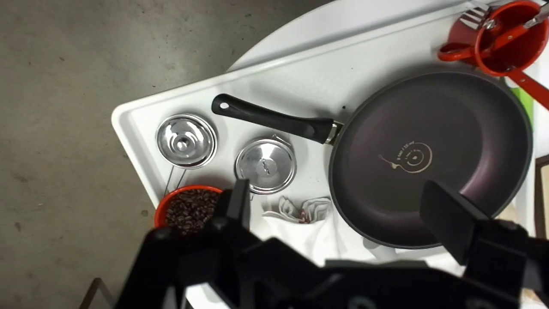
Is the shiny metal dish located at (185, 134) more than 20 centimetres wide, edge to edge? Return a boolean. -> false
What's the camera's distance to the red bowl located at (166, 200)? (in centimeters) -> 52.5 centimetres
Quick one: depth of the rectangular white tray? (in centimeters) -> 49.7 centimetres
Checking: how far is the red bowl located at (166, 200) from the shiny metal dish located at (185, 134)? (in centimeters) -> 11.8 centimetres
